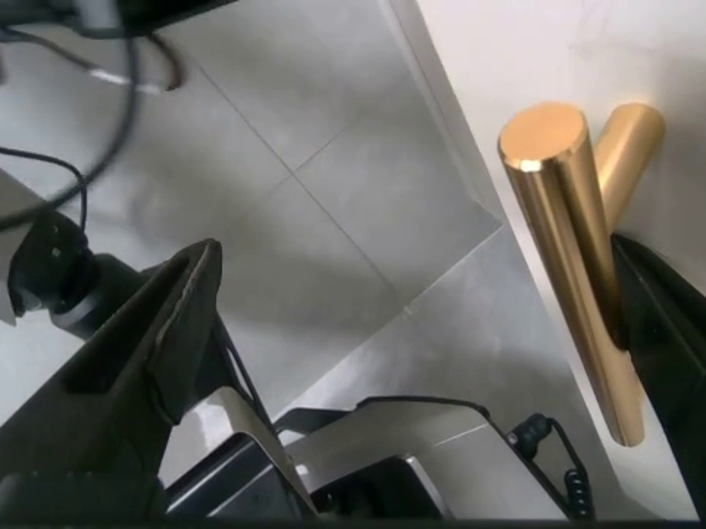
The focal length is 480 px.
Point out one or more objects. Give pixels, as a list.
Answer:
- handle [574, 252]

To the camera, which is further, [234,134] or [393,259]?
[393,259]

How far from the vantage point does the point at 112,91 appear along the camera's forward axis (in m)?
0.506

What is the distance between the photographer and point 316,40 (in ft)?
1.751

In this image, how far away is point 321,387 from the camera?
3.006 ft

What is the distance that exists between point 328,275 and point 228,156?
10.45 inches

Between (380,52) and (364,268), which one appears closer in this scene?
(380,52)

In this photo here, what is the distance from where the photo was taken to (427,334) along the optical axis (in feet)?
2.789

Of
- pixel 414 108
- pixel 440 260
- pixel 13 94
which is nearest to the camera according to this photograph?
pixel 13 94

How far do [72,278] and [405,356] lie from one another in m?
0.603

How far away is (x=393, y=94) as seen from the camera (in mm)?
610

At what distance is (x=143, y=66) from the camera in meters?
0.499

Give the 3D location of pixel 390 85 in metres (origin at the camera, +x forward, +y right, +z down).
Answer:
(0.601, 0.047, -0.224)

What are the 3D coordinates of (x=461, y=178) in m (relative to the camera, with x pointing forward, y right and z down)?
(0.743, 0.169, -0.134)

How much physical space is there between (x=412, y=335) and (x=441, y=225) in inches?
8.19

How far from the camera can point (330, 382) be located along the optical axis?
2.982ft

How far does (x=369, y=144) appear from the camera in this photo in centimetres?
64.9

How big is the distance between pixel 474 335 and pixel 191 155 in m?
0.516
